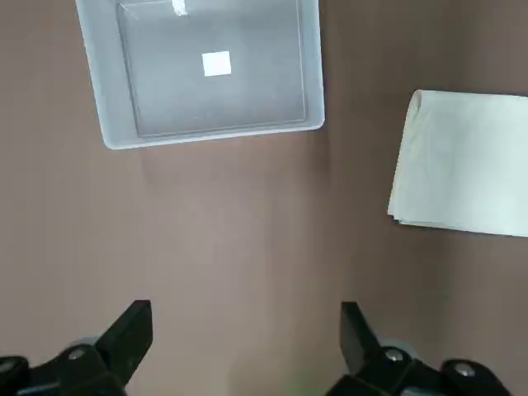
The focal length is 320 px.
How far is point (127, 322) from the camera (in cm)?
11.8
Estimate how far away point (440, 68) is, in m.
0.536
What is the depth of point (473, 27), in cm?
52.2
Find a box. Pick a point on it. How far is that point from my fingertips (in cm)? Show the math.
Where the fingertips would meet: pixel (248, 306), depth ≈ 15.6 cm
Box: pixel (209, 71), depth ≈ 54.3 cm
Ahead = object depth − fingertip depth = 54.3 − 15.6 = 38.7 cm
Right of the fingertips ≈ -8.6 cm
Down from the fingertips ≈ -27.4 cm
Straight-line distance = √(ahead² + right² + down²) = √(38.7² + (-8.6)² + (-27.4)²) = 48.2 cm
